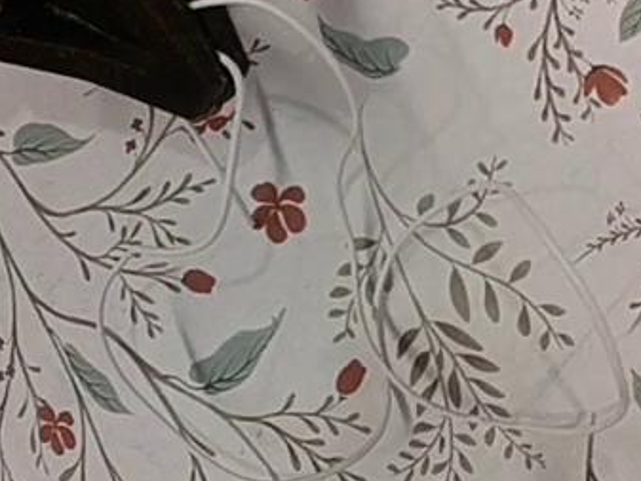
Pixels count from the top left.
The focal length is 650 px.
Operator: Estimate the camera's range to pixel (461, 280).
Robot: Approx. 16.0 centimetres
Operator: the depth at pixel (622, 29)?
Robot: Approx. 15.7 centimetres
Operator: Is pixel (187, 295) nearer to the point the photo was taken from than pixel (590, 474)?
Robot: Nope
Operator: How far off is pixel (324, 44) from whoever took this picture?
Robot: Approx. 17.6 centimetres
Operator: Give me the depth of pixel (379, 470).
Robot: Approx. 15.9 centimetres
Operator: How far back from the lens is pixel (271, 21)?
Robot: Approx. 18.1 centimetres
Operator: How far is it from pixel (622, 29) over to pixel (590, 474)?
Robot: Approx. 11.9 centimetres
